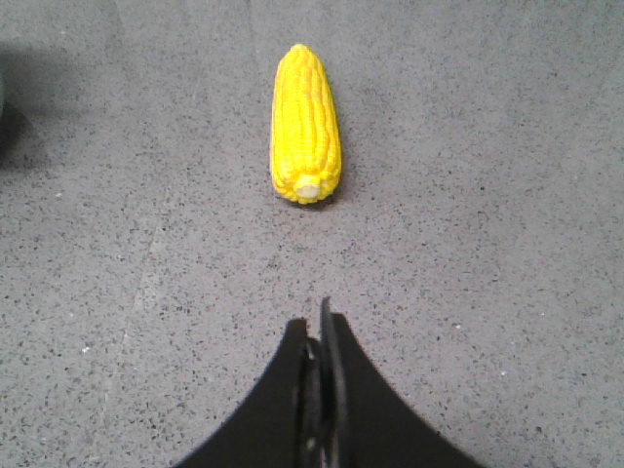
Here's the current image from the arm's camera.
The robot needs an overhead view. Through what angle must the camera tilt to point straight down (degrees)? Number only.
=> 38
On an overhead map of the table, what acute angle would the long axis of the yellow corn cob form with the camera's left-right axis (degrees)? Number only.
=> 87
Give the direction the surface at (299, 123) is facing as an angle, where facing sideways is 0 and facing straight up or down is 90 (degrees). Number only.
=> 84
